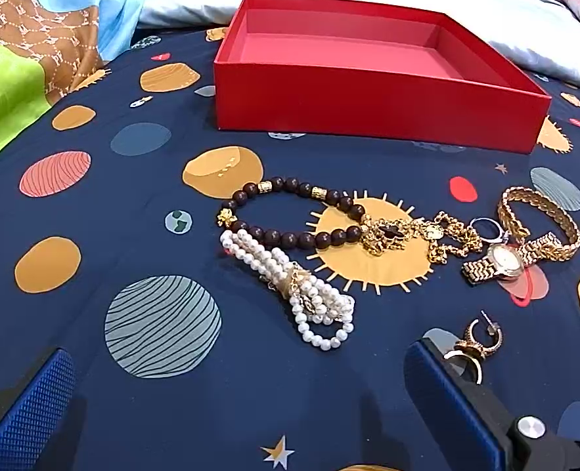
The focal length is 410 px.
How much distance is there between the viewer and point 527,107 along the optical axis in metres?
0.241

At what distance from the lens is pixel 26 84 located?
0.868 ft

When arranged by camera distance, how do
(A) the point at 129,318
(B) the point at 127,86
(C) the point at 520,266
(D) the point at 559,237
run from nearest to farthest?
(A) the point at 129,318
(C) the point at 520,266
(D) the point at 559,237
(B) the point at 127,86

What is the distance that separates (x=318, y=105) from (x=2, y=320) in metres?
0.216

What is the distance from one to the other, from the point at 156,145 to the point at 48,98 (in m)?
0.154

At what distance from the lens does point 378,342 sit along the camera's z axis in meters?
0.156

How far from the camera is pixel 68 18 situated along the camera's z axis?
357 mm

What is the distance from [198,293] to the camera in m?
0.165

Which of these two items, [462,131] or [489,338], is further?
[462,131]

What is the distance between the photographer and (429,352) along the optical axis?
106 millimetres

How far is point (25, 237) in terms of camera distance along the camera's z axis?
0.179 metres

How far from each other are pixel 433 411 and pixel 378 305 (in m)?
0.074

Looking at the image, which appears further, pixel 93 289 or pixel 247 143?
pixel 247 143

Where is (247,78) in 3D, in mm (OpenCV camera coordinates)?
(-24, -97, 234)

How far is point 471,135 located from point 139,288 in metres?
0.235

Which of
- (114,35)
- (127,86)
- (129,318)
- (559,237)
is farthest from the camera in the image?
(114,35)

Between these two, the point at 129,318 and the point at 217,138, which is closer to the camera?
the point at 129,318

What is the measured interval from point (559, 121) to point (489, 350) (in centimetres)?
31.5

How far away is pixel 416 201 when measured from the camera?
0.222 meters

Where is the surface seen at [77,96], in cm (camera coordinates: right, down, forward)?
(-18.4, -12.3, 30.5)

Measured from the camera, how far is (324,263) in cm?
18.5

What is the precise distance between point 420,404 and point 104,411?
0.348 feet

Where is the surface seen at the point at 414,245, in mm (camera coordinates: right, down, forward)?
(63, 5, 198)
